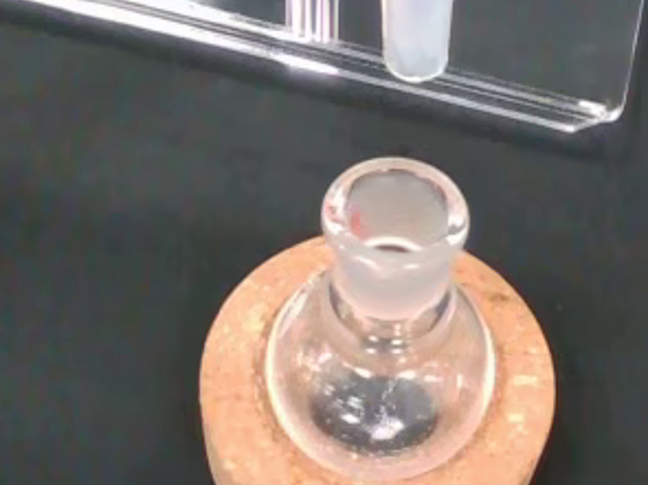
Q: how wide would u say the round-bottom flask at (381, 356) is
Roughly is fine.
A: 5 centimetres
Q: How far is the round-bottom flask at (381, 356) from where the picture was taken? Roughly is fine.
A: 27 centimetres
